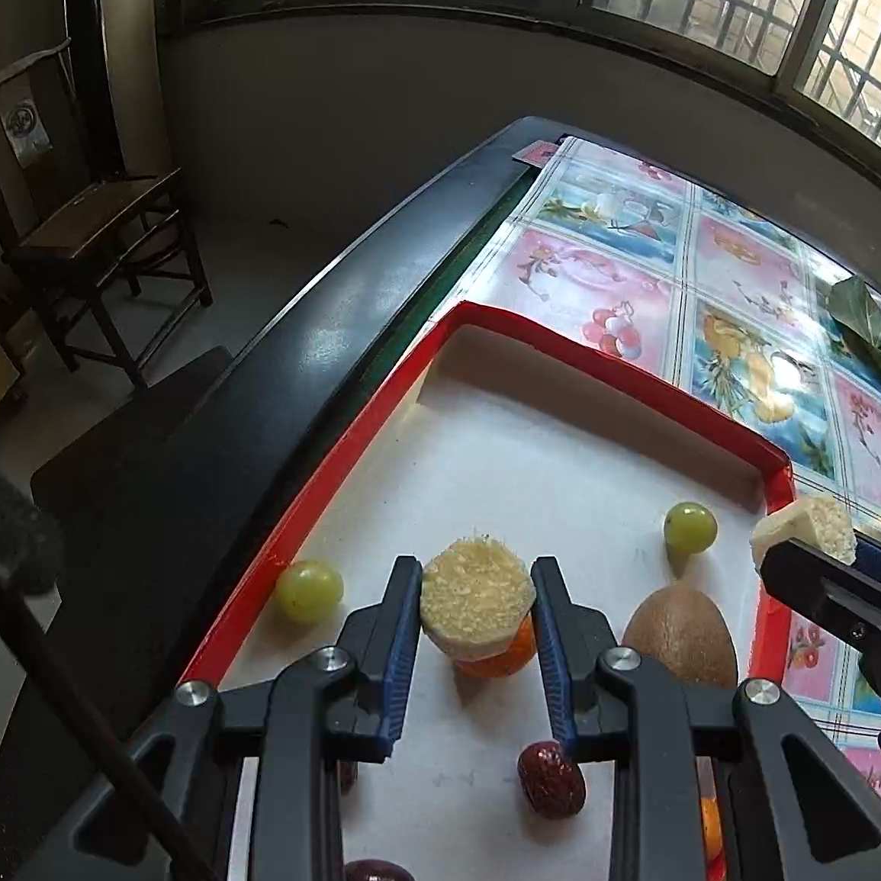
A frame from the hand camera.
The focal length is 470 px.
Pulling the kiwi toward the side edge of the photo it's farthest from: left or right?
Answer:
Left.
Suppose the robot wants the kiwi to leave its view as fast as possible. Should it rotate the camera left or right?
Answer:
Left.
